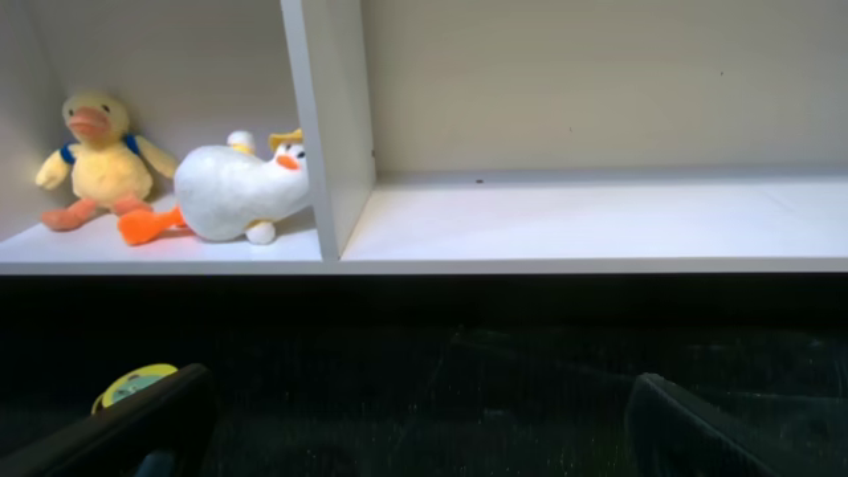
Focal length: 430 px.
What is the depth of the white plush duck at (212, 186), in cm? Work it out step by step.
Physical size ≈ 8.0 cm
Edges: (212, 146), (214, 240)
Size in pixels = √((214 − 212)² + (240 − 146)²) = 94 px
Distance from the camera = focal length × physical size / size in pixels = 430 × 8.0 / 94 = 36.6 cm
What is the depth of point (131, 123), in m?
0.477
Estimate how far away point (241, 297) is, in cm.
40.2
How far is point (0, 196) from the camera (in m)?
0.390
